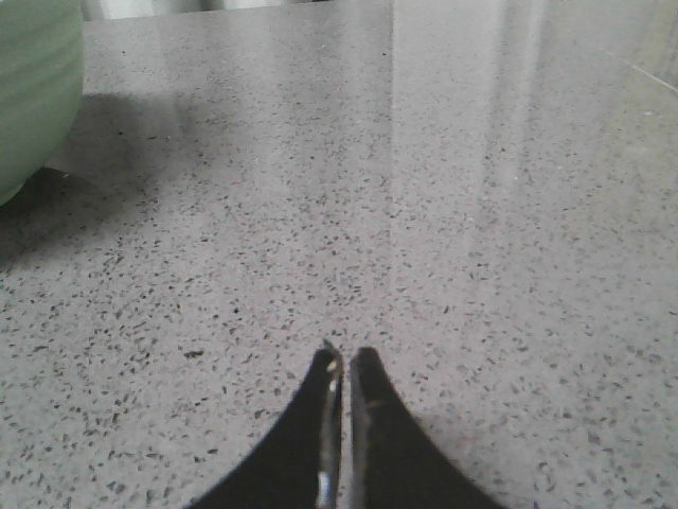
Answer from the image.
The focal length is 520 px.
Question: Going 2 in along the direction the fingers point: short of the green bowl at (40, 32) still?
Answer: yes

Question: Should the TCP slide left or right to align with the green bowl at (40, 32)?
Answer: Left, that's it.

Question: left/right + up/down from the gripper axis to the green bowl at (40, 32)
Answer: Go 4.6 in to the left and 3.0 in up.

